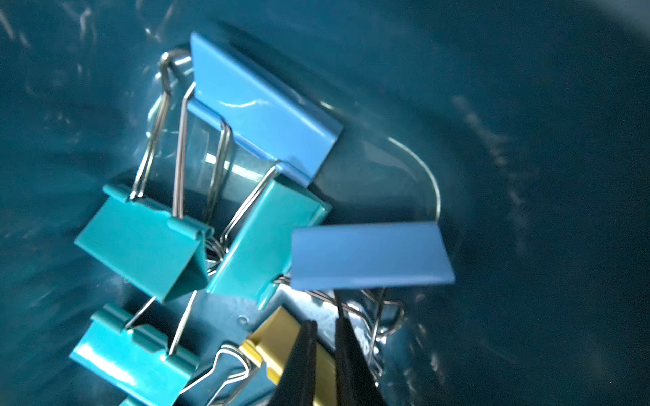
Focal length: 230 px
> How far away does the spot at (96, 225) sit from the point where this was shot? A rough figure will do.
Roughly 89 mm.
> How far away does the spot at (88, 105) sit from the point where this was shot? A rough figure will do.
Roughly 74 mm.
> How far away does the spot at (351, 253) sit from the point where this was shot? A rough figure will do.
Roughly 73 mm.
